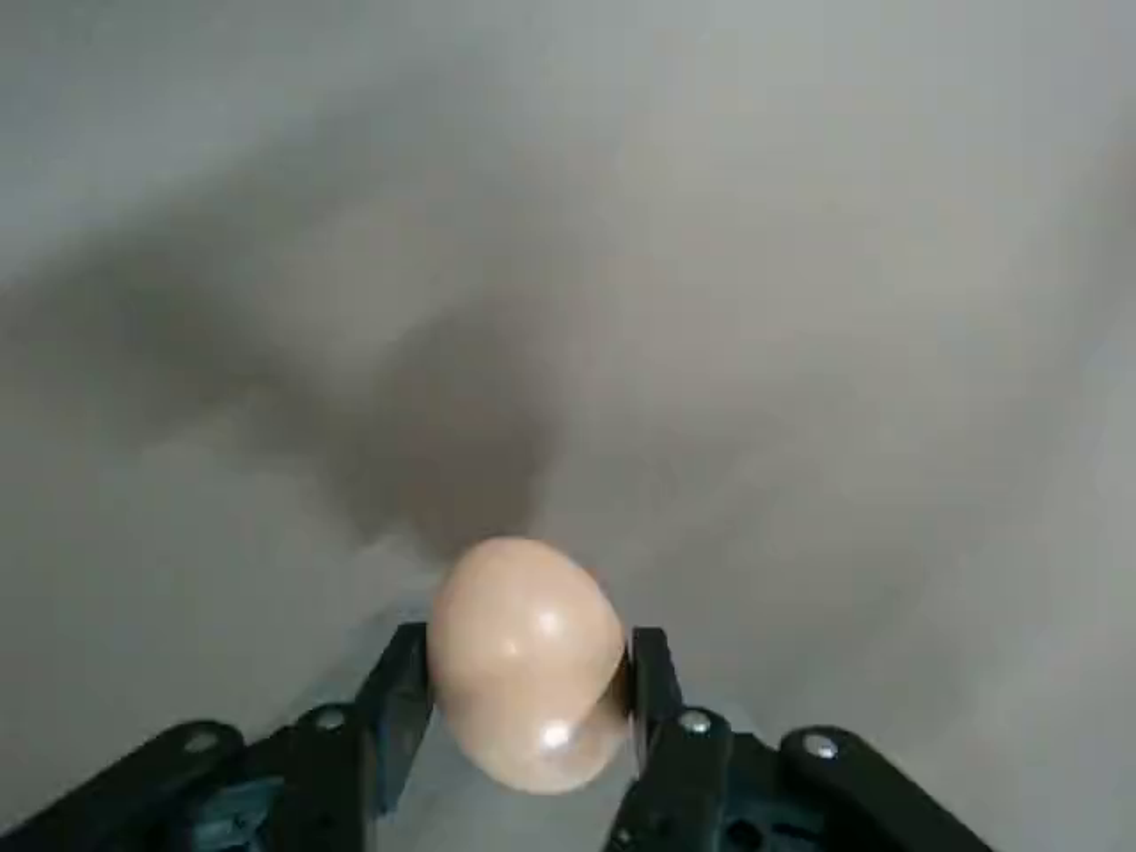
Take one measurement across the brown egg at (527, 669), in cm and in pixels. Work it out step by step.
Real size ~ 5.1 cm
Edge pixels: (522, 541), (532, 791)
Size in the image = sqrt((532 - 522)**2 + (791 - 541)**2) = 250 px
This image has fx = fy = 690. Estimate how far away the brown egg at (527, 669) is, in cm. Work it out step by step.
Depth = focal length * real size / size in the image = 690 * 5.1 / 250 = 14.1 cm
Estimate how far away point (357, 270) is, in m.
0.157
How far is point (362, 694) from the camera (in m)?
0.117
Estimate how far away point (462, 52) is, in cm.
15.5
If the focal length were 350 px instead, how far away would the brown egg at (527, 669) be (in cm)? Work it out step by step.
Depth = focal length * real size / size in the image = 350 * 5.1 / 250 = 7.1 cm
